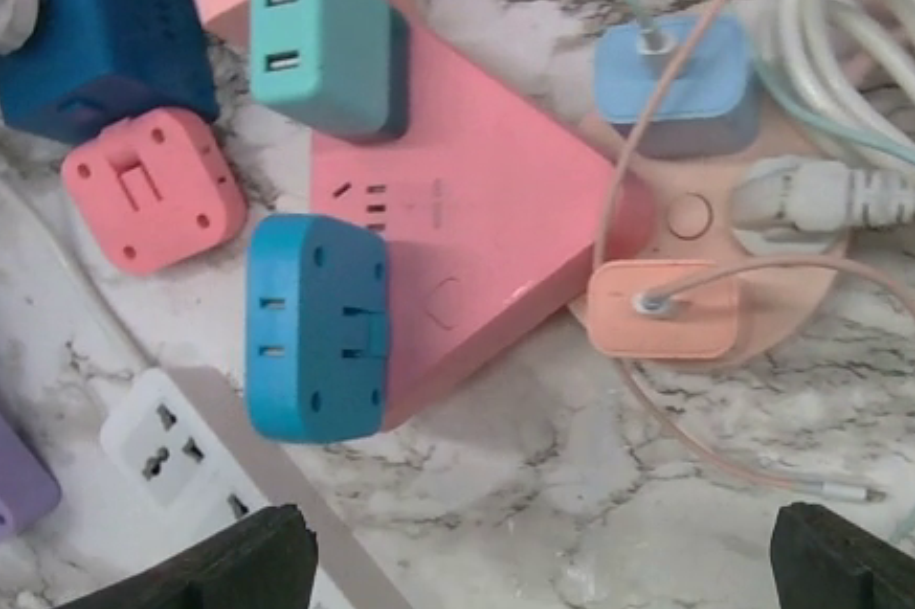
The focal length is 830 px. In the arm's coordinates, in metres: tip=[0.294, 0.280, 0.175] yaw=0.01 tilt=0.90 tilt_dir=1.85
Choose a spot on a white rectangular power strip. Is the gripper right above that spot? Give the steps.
White rectangular power strip: at (185, 446)
Going straight down, the gripper lands at: (699, 466)
Error right in the image ≈ -0.205 m
Error up in the image ≈ 0.009 m
Image right, in the arm's axes = (cos(yaw), sin(yaw)) = (cos(0.01), sin(0.01)) = (1.000, 0.010)
Image up, in the arm's axes = (-sin(yaw), cos(yaw)) = (-0.010, 1.000)
Move = error right × image right + error up × image up = -0.205 × (1.000, 0.010) + 0.009 × (-0.010, 1.000) = (-0.205, 0.007) m
Target = tip + move = (0.294, 0.280) + (-0.205, 0.007) = (0.089, 0.287) m
Length of the move = √((-0.205)² + 0.007²) = 0.205 m
Lined up (within 0.02 m)? 0.205 ≥ 0.02, so no
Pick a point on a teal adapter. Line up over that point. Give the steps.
Teal adapter: at (329, 63)
Going straight down, the gripper lands at: (699, 466)
Error right in the image ≈ -0.084 m
Error up in the image ≈ 0.119 m
Image right, in the arm's axes = (cos(yaw), sin(yaw)) = (cos(0.01), sin(0.01)) = (1.000, 0.010)
Image up, in the arm's axes = (-sin(yaw), cos(yaw)) = (-0.010, 1.000)
Move = error right × image right + error up × image up = -0.084 × (1.000, 0.010) + 0.119 × (-0.010, 1.000) = (-0.085, 0.118) m
Target = tip + move = (0.294, 0.280) + (-0.085, 0.118) = (0.209, 0.398) m
Length of the move = √((-0.085)² + 0.118²) = 0.145 m
Lined up already (within 0.02 m)? 0.145 ≥ 0.02, so no
